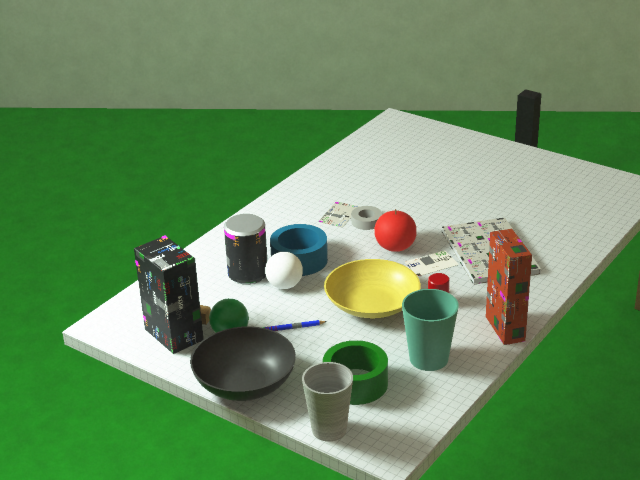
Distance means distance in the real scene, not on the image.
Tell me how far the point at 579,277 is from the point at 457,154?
0.51 m

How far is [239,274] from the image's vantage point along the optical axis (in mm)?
2090

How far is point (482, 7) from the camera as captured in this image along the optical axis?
4.58 m

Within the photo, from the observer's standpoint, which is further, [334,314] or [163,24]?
[163,24]

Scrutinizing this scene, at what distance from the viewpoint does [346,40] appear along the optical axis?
4699 mm

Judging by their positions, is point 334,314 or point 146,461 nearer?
point 334,314

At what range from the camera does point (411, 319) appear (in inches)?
71.80

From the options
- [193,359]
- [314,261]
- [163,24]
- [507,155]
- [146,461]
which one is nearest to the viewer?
[193,359]

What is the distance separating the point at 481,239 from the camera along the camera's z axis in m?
2.19

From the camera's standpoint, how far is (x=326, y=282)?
2034 mm

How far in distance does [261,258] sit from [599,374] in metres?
1.58

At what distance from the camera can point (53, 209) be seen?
13.880 feet

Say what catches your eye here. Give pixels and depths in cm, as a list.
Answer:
- cup [328,399]: 168.6 cm
- box [169,294]: 187.4 cm

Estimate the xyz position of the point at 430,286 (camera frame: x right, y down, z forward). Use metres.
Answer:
(0.190, 0.080, 2.007)

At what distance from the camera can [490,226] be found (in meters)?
2.23

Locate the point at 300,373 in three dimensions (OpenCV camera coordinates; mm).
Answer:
(-32, 216, 1882)

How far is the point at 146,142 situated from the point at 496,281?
9.697ft

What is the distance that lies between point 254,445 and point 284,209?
100.9cm
